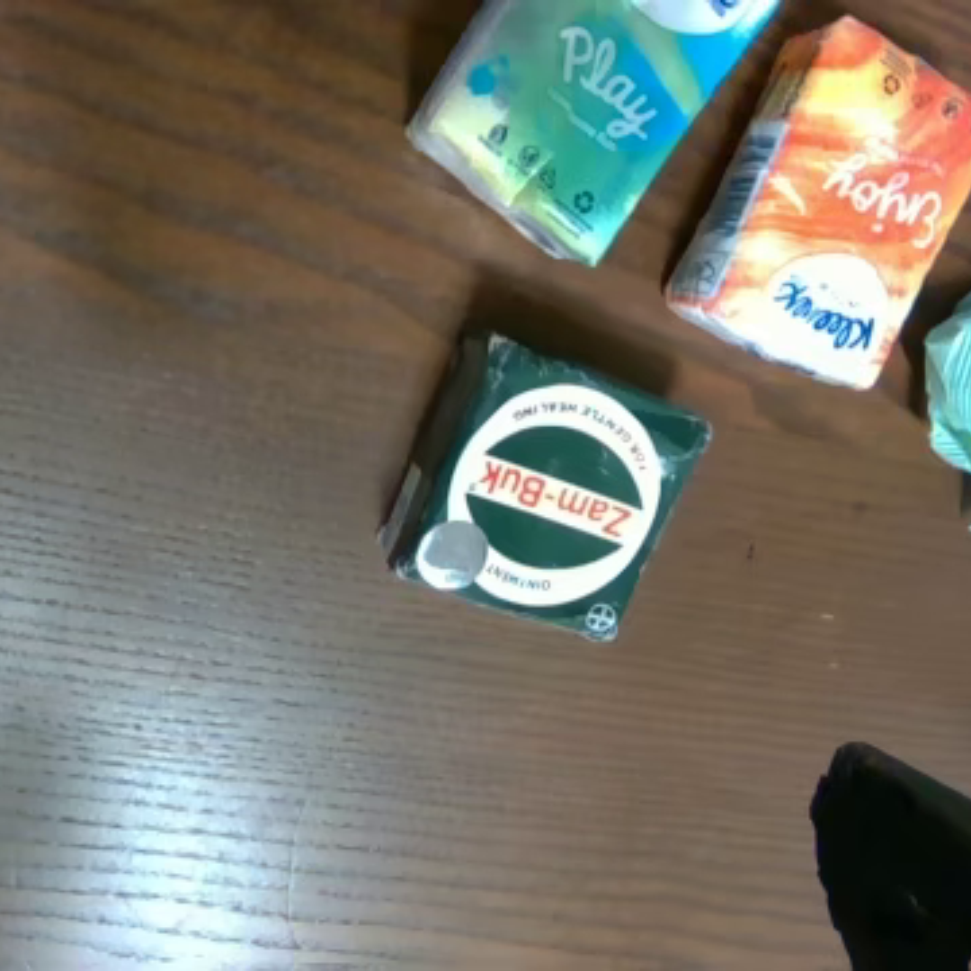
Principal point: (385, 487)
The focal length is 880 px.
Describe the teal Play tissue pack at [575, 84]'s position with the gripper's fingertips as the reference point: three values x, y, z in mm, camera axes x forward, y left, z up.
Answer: (86, -40, 117)
